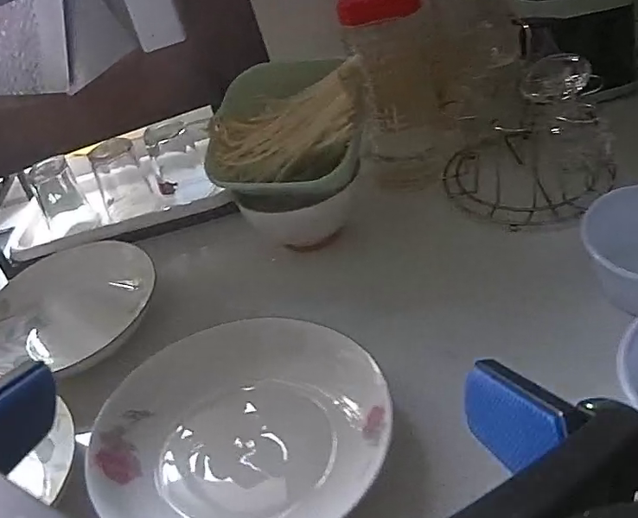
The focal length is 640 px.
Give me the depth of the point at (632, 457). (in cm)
8.1 centimeters
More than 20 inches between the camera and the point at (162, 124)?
yes
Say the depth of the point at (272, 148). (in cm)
52.6 centimeters
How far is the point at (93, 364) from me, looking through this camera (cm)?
50.6 centimeters
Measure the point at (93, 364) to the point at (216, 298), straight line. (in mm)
123 millimeters
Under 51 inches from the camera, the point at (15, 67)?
yes
